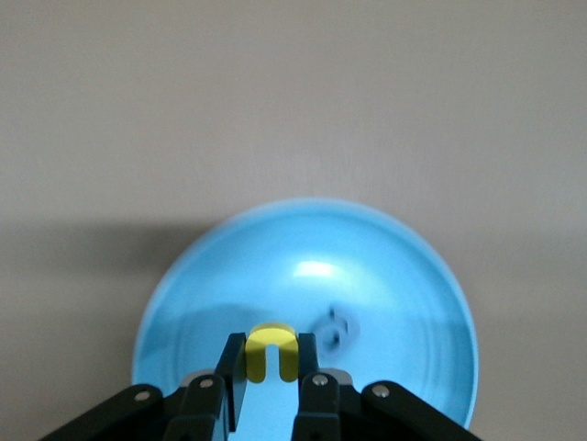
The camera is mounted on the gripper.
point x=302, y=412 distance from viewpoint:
94 millimeters.
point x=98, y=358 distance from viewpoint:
211 millimeters.
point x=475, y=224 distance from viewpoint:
234 millimeters.
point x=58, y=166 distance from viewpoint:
208 millimeters.
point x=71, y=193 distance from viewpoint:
209 millimeters.
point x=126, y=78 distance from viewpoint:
211 millimeters.
